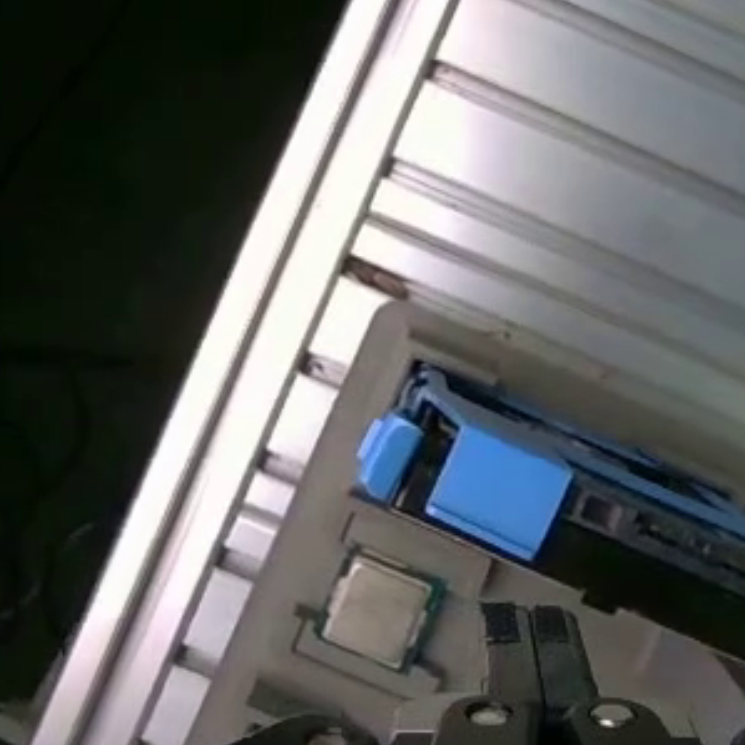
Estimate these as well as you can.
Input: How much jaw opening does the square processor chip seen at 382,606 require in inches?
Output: 1.3 inches
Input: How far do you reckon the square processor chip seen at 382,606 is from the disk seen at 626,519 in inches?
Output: 6.4 inches
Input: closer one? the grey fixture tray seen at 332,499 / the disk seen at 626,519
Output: the disk
